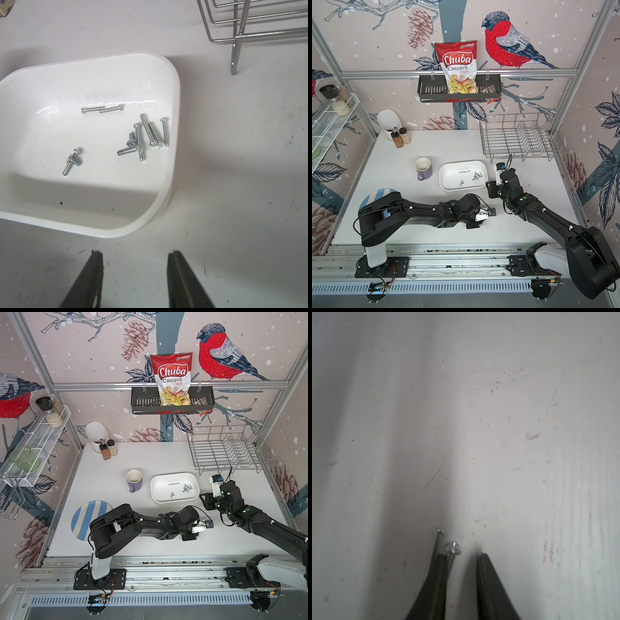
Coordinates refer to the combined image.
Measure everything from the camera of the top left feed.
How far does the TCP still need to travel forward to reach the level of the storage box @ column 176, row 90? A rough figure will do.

4 inches.

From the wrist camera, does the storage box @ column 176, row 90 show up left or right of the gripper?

Right.

